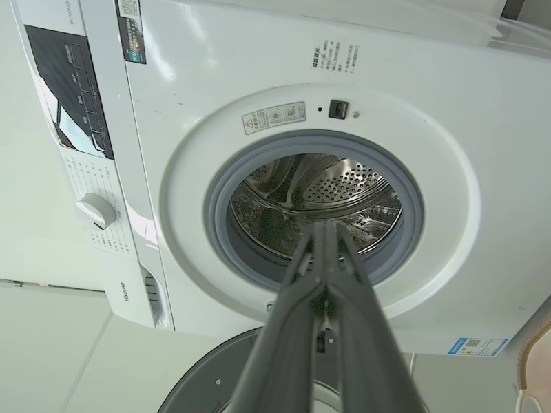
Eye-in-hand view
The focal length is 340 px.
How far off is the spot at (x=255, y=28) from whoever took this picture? approximately 14.1 inches
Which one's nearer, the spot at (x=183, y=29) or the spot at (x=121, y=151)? the spot at (x=183, y=29)
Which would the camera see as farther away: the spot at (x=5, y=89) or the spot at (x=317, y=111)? the spot at (x=5, y=89)
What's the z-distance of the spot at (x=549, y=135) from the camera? approximately 15.2 inches
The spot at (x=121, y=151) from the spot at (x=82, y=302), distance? approximately 58.2 inches
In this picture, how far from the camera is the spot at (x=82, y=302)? approximately 66.1 inches
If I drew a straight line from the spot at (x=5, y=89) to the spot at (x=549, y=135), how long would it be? approximately 56.4 inches
